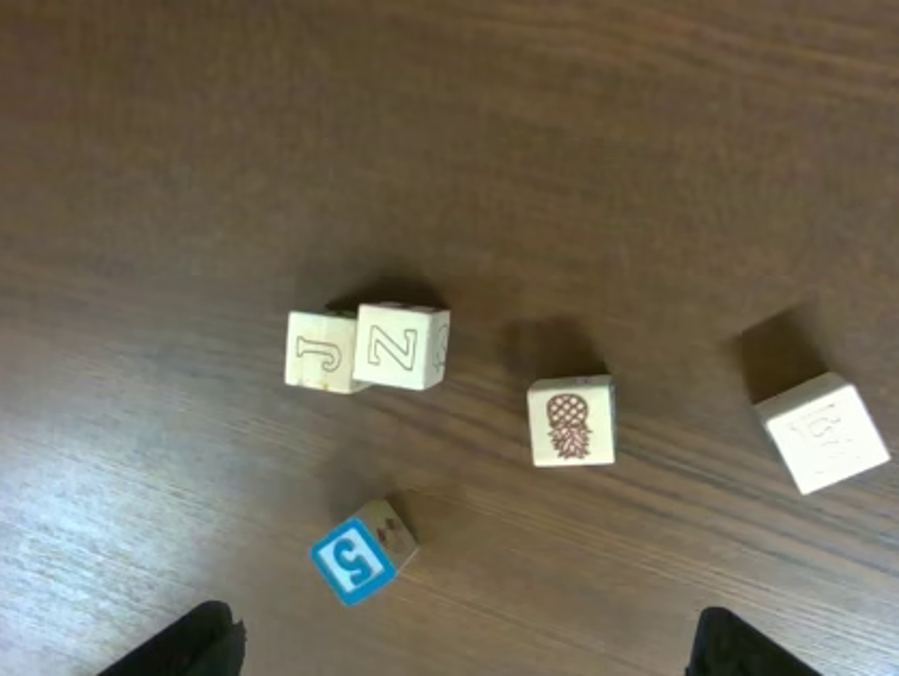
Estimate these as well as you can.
Please report the left/right offset of the cube at pixel <818, 420> from the gripper. I need it in cm. A rough figure will do.
right 12
Approach-axis distance from fingertips to the cube at pixel <818, 420>, please. I need it in cm. A rough figure will do. Leave out the unit.
14
sideways offset the pale block at pixel <403, 332> vs gripper
I need it in cm. A rough figure will do.
left 2
Does the TCP fall short of the pale block at pixel <403, 332> after 10 cm along its heading? Return a boolean.
true
